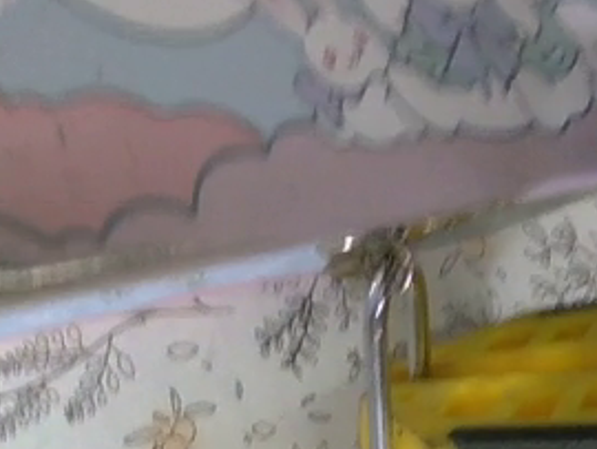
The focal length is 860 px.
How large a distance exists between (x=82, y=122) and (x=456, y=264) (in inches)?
5.60

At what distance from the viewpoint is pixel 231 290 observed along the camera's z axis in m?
0.180

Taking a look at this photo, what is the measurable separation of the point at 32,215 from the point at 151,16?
2.9 cm

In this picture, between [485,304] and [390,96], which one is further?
[485,304]

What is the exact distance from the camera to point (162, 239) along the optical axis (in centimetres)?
9.3

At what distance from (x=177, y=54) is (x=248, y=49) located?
1.0 centimetres

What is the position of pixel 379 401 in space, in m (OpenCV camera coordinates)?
(0.014, 0.032, 0.158)

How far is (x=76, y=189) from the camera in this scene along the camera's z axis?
89 millimetres

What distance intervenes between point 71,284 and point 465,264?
14.8cm

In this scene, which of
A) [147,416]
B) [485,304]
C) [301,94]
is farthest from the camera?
[485,304]

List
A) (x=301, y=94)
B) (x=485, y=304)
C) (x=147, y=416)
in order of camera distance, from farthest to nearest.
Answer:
1. (x=485, y=304)
2. (x=147, y=416)
3. (x=301, y=94)

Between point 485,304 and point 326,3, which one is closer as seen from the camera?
point 326,3

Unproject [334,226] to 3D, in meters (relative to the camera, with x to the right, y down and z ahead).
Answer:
(0.004, 0.000, 0.107)

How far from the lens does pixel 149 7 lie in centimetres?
9.9

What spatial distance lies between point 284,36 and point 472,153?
0.032m

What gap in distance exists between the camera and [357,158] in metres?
0.111

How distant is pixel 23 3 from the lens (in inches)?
3.58

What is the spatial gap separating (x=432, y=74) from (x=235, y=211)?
40 millimetres

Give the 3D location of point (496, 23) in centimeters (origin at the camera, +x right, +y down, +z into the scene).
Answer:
(3.0, -3.1, 13.3)

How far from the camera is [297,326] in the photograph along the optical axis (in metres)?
0.188

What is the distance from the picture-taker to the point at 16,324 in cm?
15.5

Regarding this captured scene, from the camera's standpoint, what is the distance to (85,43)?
0.094 metres
